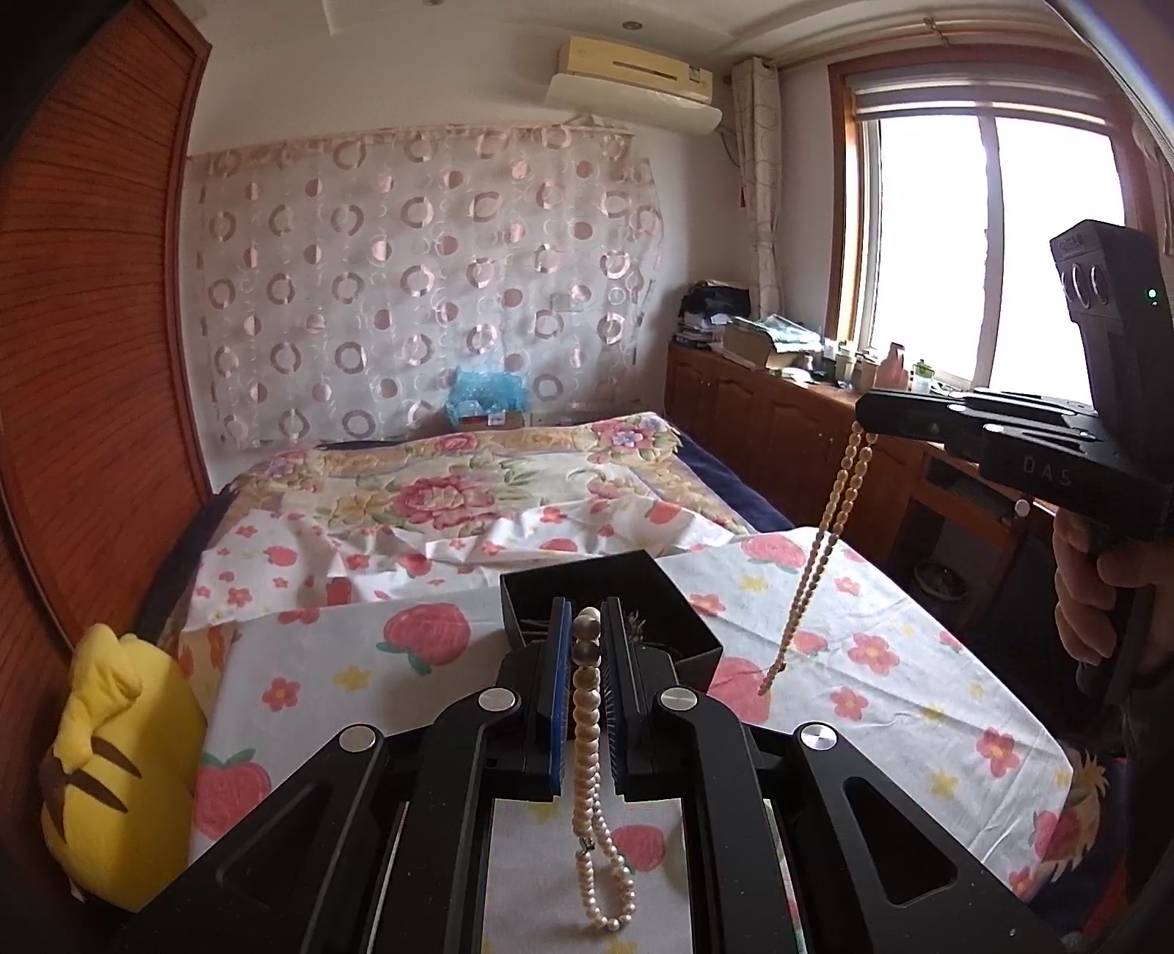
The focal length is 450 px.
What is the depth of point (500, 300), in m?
1.934
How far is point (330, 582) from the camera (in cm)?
71.6
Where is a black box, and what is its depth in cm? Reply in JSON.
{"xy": [633, 577], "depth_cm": 38.6}
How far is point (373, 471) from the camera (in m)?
1.235
